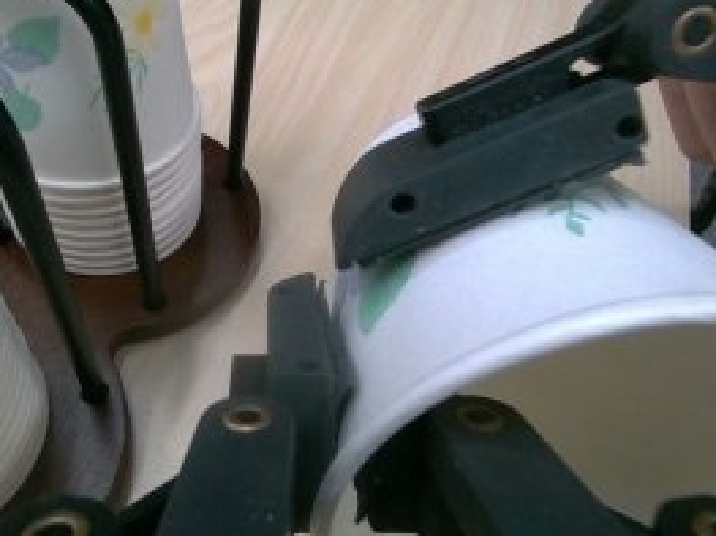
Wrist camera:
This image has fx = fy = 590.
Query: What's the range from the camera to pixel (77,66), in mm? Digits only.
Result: 140
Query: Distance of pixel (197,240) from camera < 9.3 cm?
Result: no
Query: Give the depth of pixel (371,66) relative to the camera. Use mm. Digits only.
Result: 324
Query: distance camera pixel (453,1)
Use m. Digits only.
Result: 0.379
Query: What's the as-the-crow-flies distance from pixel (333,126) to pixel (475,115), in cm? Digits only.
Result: 22.0
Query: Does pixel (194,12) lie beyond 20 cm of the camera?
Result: yes
